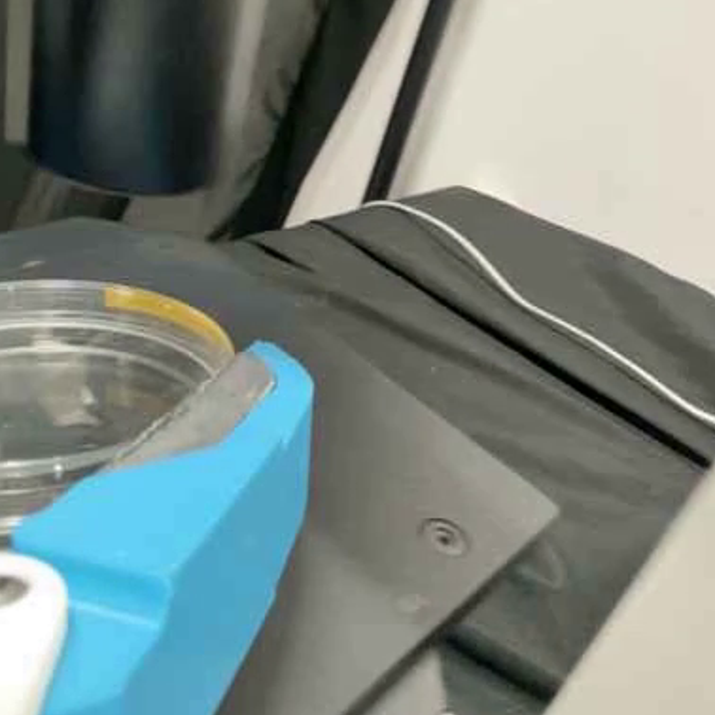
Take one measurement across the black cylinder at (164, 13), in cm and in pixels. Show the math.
Physical size ~ 4.0 cm
Opposite edges: (34, 8), (261, 18)
Apparent size = sqrt((261 - 34)**2 + (18 - 8)**2) = 227 px
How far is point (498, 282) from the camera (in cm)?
73.6
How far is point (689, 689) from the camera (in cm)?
9.9
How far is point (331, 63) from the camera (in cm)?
98.3
